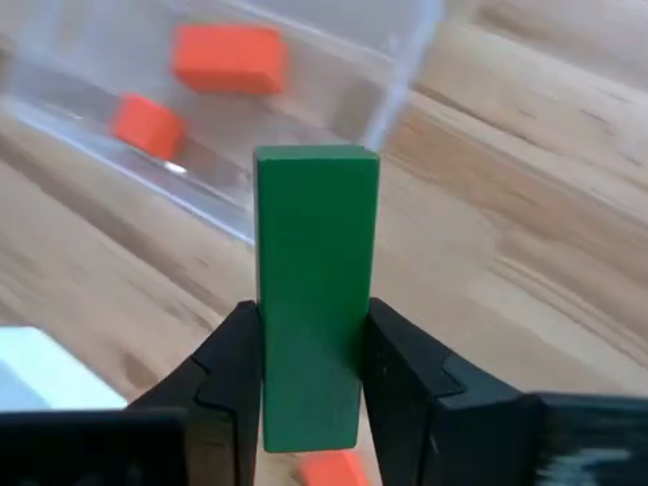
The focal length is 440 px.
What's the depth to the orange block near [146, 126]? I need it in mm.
267 millimetres
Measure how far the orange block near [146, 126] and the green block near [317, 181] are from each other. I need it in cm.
20.8 centimetres
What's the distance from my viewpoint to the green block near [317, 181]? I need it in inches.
3.4 inches
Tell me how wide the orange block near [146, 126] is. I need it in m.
0.029 metres
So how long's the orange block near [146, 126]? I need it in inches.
1.7 inches
